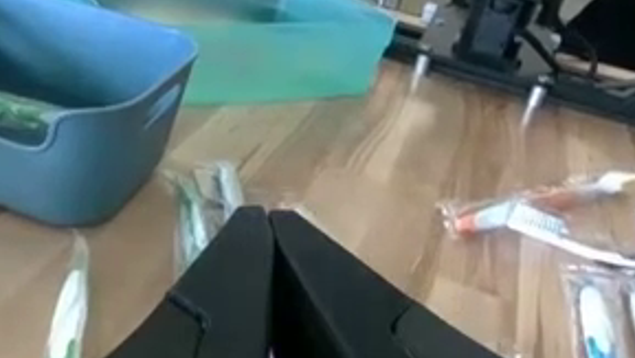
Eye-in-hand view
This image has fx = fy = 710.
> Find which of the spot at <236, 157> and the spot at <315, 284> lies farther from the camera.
spot at <236, 157>
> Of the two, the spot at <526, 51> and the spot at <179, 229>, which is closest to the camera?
spot at <179, 229>
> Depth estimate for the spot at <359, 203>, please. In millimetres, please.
470
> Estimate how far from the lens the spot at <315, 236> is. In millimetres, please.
97
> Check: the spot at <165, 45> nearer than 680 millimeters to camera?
Yes.
